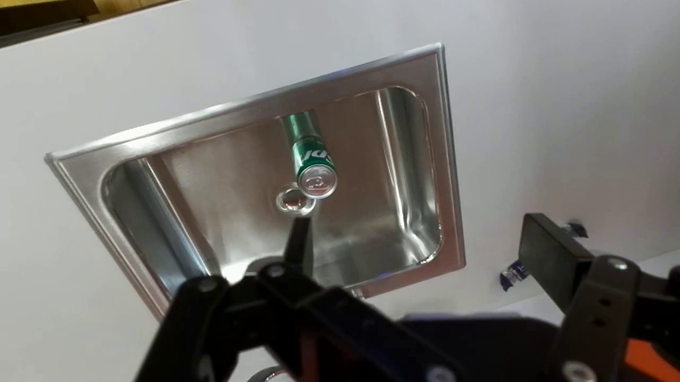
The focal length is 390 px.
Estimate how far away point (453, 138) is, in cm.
53.2
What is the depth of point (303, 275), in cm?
11.2
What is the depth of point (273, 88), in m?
0.457
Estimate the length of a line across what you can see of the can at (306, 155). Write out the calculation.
Physical size ≈ 5.4 cm
Edge pixels: (292, 159), (327, 151)
Apparent size = √((327 − 292)² + (159 − 151)²) = 36 px
